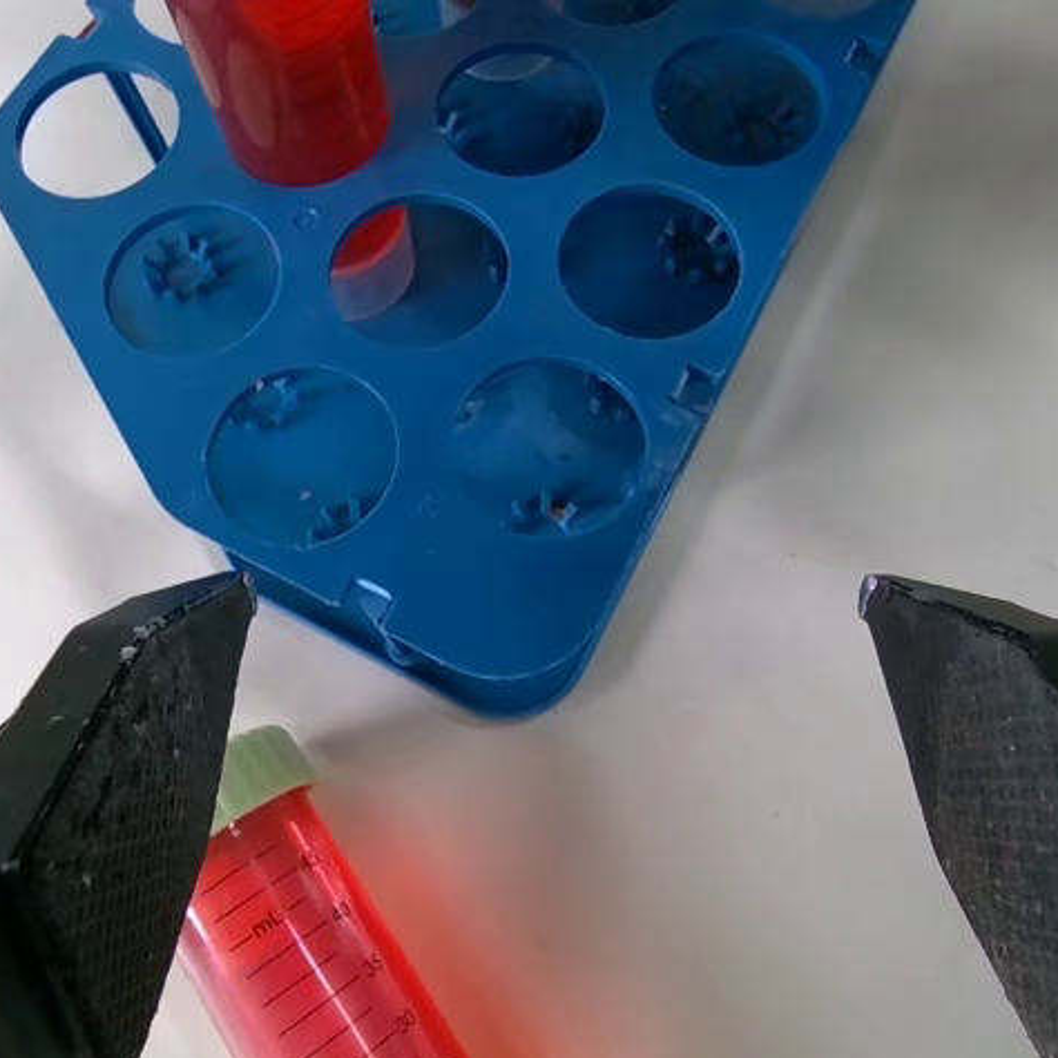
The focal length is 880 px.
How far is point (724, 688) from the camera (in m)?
0.155
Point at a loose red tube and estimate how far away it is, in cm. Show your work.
Position in the image: (309, 929)
Opposite edges: (197, 991), (368, 895)
Apparent size = √((368 − 197)² + (991 − 895)²) = 196 px
Actual size ≈ 2.7 cm
Distance = focal length × actual size / apparent size = 880 × 2.7 / 196 = 12.1 cm
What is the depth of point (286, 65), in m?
0.116
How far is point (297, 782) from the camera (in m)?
0.136
